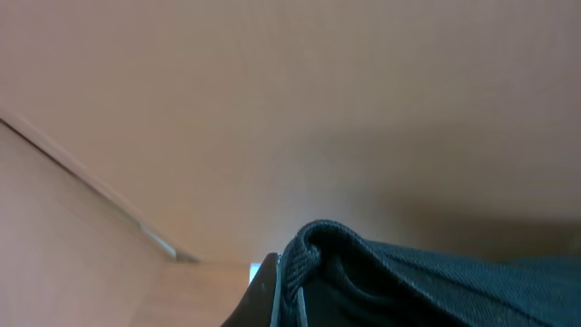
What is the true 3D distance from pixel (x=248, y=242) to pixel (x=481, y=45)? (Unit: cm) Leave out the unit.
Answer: 44.9
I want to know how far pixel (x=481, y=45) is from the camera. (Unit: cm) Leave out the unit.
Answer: 21.7
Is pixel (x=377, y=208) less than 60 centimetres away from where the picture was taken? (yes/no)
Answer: Yes
